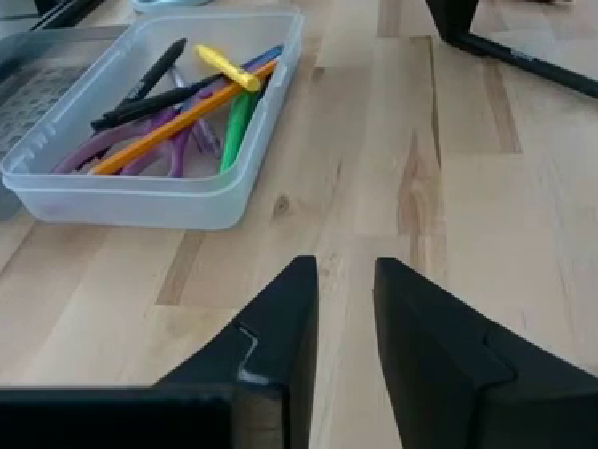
The gripper needs to line up with the orange stick; what side-to-side move does that take (millimeters)?
Answer: left: 91mm
The orange stick: how far in front of the fingers, along the direction the hand points (millimeters)?
Answer: approximately 191mm
